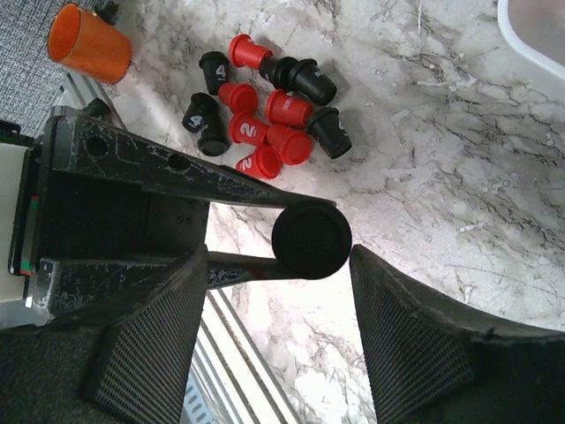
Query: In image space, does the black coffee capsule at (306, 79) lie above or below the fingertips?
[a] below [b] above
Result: b
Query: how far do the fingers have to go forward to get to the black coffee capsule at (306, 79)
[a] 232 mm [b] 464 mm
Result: a
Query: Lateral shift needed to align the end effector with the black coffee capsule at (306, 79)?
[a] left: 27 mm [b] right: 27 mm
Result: b
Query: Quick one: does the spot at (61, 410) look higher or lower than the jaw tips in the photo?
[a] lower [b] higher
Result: a
